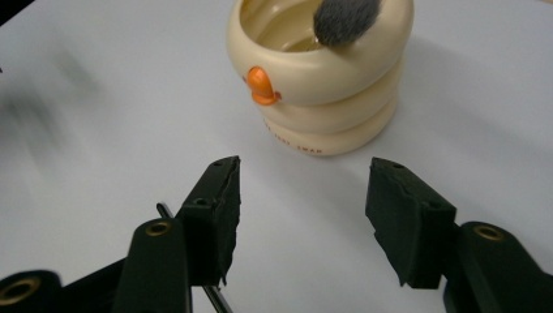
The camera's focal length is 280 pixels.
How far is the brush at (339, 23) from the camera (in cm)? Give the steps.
True size ≈ 2.3 cm
Edge pixels: (313, 23), (373, 23)
Apparent size = 373 - 313 = 60 px
Depth = focal length * true size / apparent size = 280 * 2.3 / 60 = 10.7 cm
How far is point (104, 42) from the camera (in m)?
0.361
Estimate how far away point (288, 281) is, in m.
0.187
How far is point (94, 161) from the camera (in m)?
0.283
